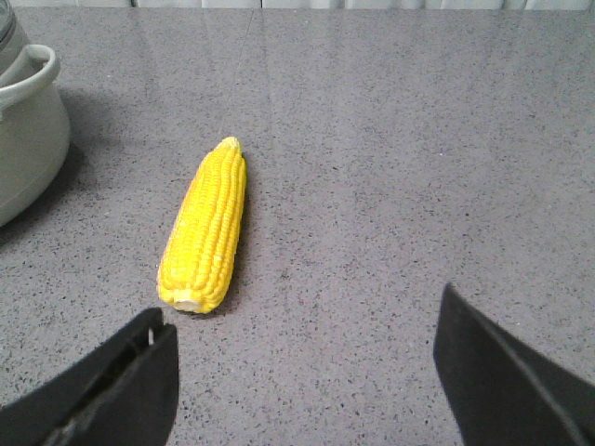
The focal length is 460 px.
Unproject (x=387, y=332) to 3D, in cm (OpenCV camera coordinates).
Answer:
(6.6, 8.5, 32.6)

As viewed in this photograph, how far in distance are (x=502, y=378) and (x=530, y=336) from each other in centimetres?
27.7

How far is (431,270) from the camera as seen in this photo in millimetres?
362

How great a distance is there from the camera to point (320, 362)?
0.311 meters

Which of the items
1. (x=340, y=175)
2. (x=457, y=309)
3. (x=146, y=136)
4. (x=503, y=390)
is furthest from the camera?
(x=146, y=136)

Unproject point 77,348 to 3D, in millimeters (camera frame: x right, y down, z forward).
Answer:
(-151, 95, 322)

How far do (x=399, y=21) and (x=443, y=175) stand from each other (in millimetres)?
329

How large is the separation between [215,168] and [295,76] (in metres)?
0.233

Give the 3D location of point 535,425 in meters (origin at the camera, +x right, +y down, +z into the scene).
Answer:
(0.037, 0.033, 0.071)

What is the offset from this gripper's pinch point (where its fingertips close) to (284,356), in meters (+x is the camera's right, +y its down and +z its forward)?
(-0.010, 0.067, 0.198)

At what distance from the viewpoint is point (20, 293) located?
35.4 cm

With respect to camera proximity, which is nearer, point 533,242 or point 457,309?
point 457,309

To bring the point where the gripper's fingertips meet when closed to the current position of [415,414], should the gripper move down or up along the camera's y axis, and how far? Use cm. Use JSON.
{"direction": "down", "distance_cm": 9.4}

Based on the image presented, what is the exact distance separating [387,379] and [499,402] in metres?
0.233

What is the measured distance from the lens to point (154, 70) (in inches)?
22.84

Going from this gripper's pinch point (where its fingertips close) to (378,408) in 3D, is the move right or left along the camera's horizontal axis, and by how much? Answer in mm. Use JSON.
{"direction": "right", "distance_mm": 50}

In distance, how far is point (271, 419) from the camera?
0.286 meters

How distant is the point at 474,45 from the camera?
2.004 ft

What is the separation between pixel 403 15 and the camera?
679mm

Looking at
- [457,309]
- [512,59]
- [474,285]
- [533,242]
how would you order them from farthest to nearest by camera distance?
[512,59] > [533,242] > [474,285] > [457,309]

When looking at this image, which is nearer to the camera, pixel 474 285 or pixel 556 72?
pixel 474 285

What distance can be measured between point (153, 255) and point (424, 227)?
22.9cm

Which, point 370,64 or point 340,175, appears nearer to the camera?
point 340,175

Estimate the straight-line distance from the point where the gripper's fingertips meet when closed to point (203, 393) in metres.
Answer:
0.211

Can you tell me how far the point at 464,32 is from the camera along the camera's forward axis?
63.6 centimetres

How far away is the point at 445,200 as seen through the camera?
16.36 inches

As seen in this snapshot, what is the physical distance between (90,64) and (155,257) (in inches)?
13.60
